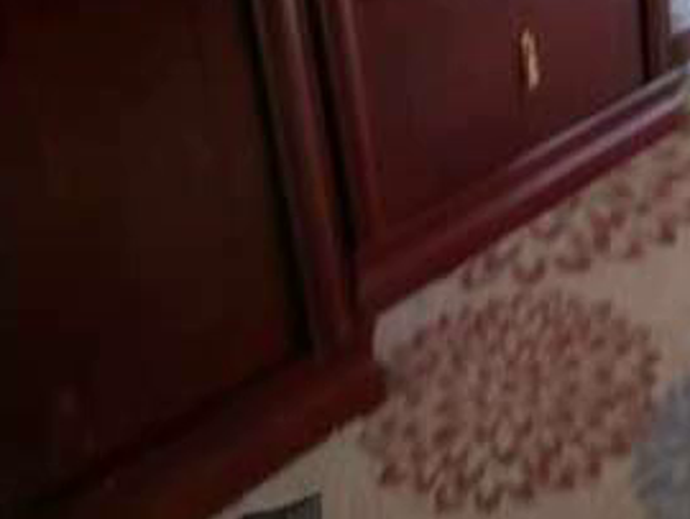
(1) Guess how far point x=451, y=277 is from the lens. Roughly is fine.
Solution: That's 104 centimeters.
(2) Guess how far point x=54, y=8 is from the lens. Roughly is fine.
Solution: That's 65 centimeters.
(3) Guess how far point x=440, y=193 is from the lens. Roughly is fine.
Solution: That's 103 centimeters.
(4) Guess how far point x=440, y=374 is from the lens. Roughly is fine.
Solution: That's 87 centimeters.
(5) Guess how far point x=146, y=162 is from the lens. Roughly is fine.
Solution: That's 71 centimeters.
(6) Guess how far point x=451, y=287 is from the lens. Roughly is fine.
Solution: That's 101 centimeters.
